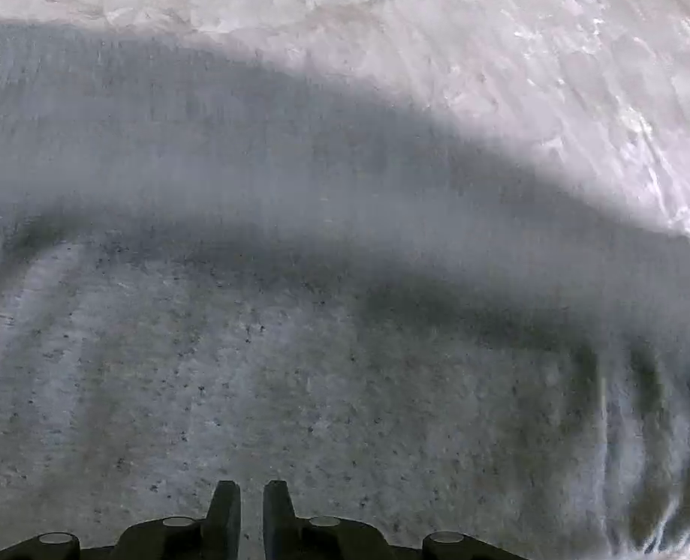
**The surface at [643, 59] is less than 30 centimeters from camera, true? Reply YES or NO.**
NO

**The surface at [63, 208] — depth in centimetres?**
Close to 23.6 centimeters.

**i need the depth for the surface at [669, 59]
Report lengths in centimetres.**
Estimated at 43.0 centimeters.

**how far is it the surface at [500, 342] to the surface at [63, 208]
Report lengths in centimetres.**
21.4 centimeters or so.

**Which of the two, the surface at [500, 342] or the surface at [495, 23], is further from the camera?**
The surface at [495, 23] is the farther one.

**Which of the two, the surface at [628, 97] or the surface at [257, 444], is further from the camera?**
Probably the surface at [628, 97].

